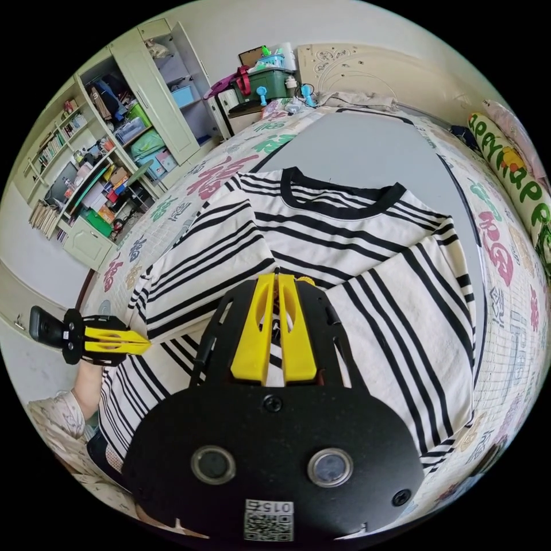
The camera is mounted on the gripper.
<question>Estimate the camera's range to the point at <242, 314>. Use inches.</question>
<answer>Maybe 3.4 inches.</answer>
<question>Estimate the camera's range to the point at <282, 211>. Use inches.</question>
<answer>Maybe 11.7 inches.</answer>
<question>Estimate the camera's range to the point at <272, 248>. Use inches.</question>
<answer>Maybe 10.6 inches.</answer>
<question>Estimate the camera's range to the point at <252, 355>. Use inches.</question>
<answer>Maybe 2.6 inches.</answer>
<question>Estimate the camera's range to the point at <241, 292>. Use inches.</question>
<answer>Maybe 4.0 inches.</answer>
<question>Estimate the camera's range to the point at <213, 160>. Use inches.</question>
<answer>Maybe 25.8 inches.</answer>
